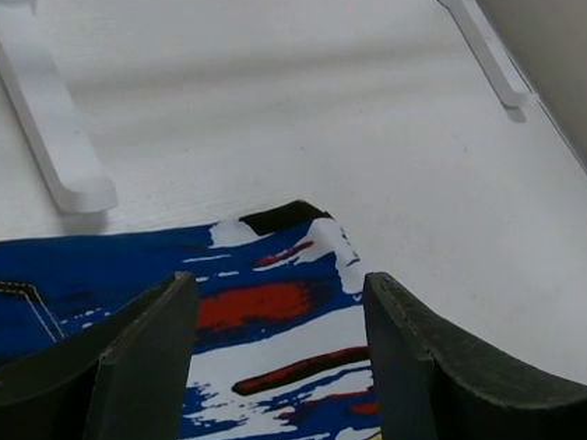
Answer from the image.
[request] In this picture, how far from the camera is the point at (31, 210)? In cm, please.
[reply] 32.8 cm
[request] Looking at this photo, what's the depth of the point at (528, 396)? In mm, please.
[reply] 64 mm
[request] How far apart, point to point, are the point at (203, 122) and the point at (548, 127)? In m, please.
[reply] 0.437 m
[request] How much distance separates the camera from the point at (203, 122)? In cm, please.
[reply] 41.8 cm
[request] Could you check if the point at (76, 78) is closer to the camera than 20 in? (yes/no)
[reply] Yes
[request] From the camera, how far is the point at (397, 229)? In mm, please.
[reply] 456 mm
